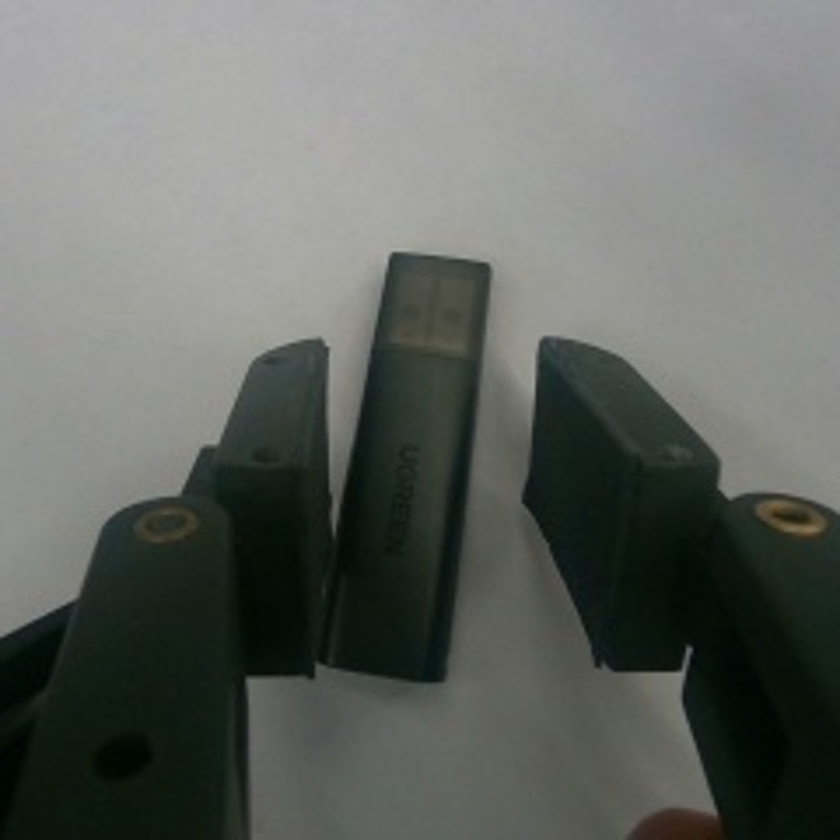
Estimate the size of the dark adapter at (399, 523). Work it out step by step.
Physical size ≈ 6.0 cm
Edge pixels: (382, 672), (432, 255)
Apparent size = sqrt((432 - 382)^2 + (672 - 255)^2) = 420 px
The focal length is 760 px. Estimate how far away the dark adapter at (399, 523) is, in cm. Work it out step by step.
Distance from the camera = focal length * physical size / apparent size = 760 * 6.0 / 420 = 10.9 cm
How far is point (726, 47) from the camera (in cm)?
12.6
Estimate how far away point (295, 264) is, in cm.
12.4
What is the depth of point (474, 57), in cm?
12.9
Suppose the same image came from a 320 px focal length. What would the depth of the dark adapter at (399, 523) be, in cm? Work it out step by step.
Distance from the camera = focal length * physical size / apparent size = 320 * 6.0 / 420 = 4.6 cm
